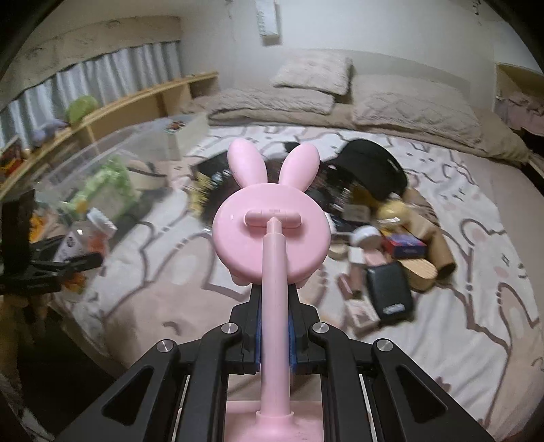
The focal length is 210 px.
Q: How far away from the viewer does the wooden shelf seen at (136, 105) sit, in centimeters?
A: 91.3 centimeters.
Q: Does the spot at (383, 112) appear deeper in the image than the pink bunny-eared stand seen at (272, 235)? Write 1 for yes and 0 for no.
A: 1
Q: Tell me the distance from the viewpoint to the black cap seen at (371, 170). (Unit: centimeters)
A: 32.3 centimeters.
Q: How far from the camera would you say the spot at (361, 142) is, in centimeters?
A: 37.0 centimeters.
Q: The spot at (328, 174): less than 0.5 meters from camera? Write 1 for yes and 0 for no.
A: 1
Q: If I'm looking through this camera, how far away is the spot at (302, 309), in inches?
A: 3.6 inches.
